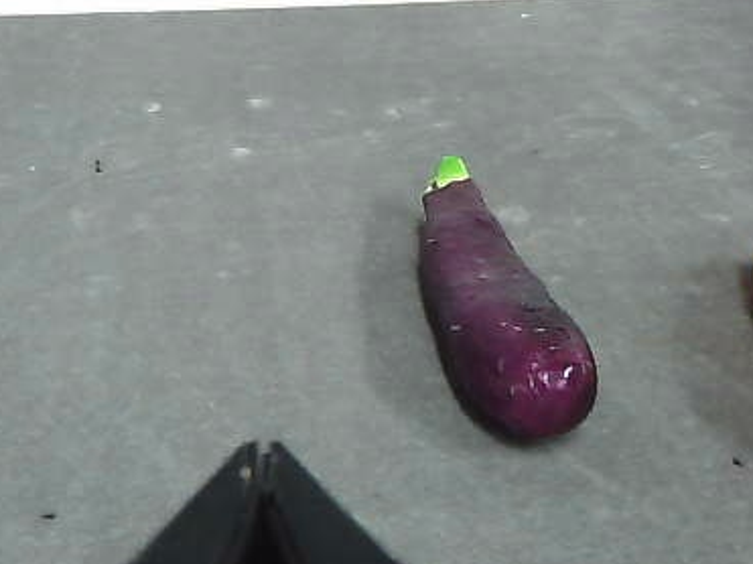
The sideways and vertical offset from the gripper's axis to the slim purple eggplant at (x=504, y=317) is 3.2in to the right and 1.7in down.
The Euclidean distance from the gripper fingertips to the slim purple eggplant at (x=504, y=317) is 7.5in.
